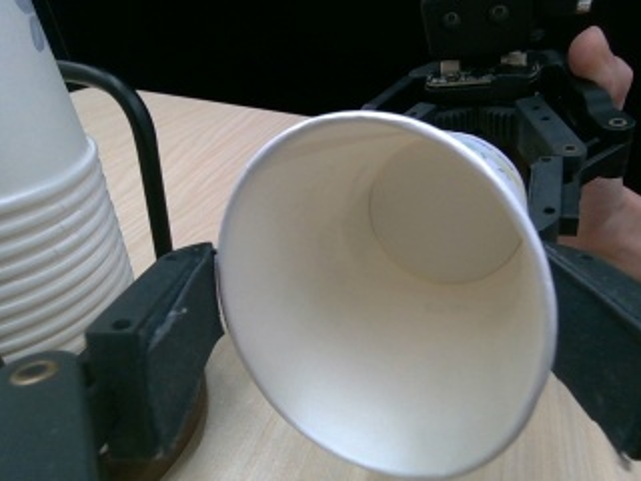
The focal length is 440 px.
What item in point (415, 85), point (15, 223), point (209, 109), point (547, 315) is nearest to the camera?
point (547, 315)

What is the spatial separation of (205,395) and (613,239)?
222 mm

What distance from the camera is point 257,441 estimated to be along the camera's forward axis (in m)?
0.174

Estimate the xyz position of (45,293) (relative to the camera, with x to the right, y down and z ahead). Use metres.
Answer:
(-0.074, 0.014, 0.118)

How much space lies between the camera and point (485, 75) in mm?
186

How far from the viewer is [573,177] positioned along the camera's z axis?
136mm

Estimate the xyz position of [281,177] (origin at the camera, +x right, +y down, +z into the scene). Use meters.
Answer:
(-0.008, -0.013, 0.088)

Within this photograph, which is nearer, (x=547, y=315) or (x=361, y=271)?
(x=547, y=315)

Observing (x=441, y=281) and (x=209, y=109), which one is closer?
(x=441, y=281)

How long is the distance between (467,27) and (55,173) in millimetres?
165

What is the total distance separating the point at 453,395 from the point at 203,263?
56 millimetres

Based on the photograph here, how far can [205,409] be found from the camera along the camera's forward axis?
0.606 feet

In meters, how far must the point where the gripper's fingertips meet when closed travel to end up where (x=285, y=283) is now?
0.024

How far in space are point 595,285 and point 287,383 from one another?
6.1 cm

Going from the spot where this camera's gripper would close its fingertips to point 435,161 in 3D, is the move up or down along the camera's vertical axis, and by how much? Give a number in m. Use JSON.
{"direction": "up", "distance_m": 0.028}

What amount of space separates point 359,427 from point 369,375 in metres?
0.013

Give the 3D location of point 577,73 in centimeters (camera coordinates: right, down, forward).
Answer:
(10.1, -6.6, 16.8)

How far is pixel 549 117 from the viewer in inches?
6.23

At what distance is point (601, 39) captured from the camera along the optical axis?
0.160 m

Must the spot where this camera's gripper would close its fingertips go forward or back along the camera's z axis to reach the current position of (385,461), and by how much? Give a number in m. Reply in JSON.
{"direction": "back", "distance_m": 0.033}

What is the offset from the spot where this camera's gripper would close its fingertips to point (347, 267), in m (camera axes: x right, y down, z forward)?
(-0.005, 0.000, 0.002)

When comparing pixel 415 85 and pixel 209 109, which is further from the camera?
pixel 209 109

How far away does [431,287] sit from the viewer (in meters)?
0.125

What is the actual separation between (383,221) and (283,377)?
0.055 meters

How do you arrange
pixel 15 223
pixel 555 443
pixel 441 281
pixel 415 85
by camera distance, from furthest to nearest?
pixel 415 85 > pixel 555 443 > pixel 441 281 > pixel 15 223

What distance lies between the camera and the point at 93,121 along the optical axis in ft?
1.573

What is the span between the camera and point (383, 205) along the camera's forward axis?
12.3 cm
